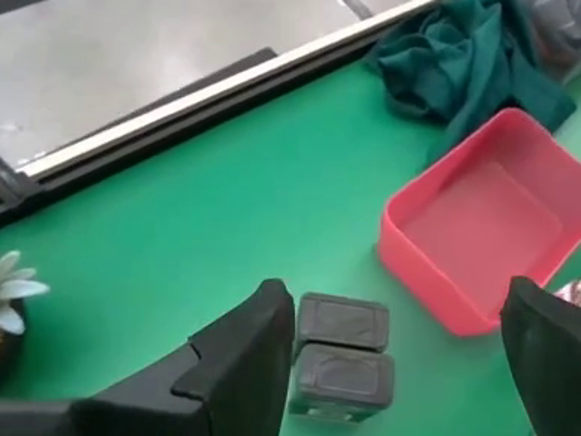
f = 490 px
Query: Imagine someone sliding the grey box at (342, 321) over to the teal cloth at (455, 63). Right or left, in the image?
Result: right
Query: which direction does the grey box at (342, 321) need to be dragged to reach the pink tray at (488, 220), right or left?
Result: right
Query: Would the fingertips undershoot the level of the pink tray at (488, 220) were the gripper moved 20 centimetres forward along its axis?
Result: Yes.
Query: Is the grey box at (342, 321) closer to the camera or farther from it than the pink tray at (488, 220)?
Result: closer
